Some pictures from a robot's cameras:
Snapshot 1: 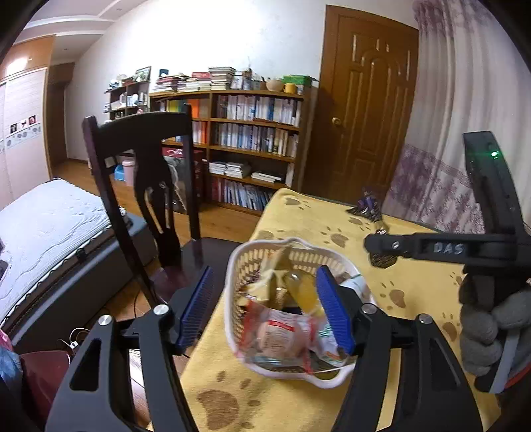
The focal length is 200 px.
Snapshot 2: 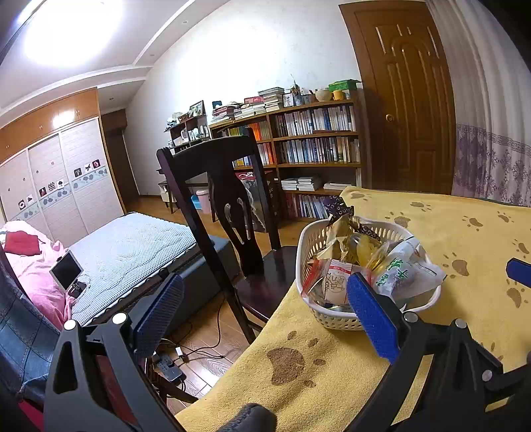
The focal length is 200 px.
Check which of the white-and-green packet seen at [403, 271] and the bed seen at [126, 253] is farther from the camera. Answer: the bed
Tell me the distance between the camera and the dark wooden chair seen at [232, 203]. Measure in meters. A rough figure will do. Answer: 0.72 m
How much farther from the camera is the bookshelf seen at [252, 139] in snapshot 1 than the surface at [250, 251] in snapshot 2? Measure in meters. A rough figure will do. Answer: 0.84 m
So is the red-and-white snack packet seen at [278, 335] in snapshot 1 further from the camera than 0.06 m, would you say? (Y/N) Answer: Y
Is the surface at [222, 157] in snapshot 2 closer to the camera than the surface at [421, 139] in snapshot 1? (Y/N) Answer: Y
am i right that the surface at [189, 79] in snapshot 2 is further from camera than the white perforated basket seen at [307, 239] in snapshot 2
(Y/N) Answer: Y
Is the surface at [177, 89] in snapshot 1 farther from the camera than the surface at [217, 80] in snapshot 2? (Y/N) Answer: N
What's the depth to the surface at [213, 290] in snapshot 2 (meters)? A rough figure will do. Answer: 1.25 m
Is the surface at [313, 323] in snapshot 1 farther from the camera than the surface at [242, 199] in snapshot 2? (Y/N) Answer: N
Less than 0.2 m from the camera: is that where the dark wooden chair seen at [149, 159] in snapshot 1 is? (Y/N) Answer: N
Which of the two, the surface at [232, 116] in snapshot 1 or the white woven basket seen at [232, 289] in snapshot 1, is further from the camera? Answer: the surface at [232, 116] in snapshot 1
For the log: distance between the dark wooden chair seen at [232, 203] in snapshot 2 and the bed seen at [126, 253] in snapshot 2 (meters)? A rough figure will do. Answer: 1.04 m
